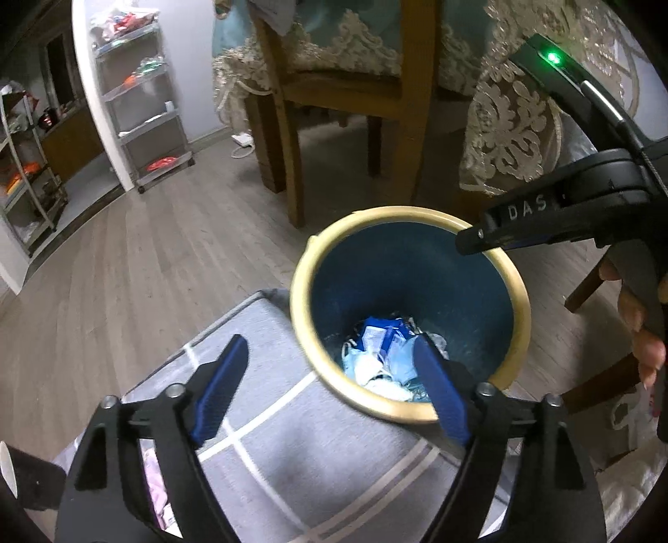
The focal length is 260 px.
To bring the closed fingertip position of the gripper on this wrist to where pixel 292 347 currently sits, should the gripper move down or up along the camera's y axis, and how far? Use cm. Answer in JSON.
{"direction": "down", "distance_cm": 3.9}

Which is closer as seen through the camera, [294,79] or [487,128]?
[487,128]

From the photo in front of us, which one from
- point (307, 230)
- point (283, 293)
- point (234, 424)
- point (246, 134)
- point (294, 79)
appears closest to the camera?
point (234, 424)

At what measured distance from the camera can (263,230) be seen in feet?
2.390

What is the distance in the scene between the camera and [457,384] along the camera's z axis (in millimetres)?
77

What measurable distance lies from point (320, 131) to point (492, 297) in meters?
1.255

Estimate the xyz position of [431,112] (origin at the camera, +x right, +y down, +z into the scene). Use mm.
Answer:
(137, -217, 280)

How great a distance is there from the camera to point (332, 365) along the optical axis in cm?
20.4

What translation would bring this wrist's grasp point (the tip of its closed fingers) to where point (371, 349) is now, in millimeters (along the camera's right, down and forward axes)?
(68, 91, 279)

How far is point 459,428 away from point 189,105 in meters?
1.608

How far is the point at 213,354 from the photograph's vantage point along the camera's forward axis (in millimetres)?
246

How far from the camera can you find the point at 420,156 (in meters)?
0.334

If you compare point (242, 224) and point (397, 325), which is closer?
point (397, 325)

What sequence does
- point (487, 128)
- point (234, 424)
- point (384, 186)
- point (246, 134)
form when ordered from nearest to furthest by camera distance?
1. point (234, 424)
2. point (487, 128)
3. point (384, 186)
4. point (246, 134)

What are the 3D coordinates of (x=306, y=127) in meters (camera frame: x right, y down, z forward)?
(-0.136, -0.824, 1.287)

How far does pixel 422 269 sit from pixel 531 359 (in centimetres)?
36.5

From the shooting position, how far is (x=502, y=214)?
0.327 feet

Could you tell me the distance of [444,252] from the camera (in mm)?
340

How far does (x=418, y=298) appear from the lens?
42.6cm

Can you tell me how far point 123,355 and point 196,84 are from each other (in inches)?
53.58

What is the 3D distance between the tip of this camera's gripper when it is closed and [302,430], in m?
0.126

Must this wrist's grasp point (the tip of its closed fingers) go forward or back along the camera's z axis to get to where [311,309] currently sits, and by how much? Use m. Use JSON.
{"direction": "forward", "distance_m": 0.123}

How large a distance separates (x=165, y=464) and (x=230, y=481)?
0.192m

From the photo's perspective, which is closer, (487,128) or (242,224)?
(487,128)

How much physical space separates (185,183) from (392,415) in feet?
3.927

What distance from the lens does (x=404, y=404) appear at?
0.178 metres

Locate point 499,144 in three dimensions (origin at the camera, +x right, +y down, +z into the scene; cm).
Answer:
(19.6, -15.0, 22.5)
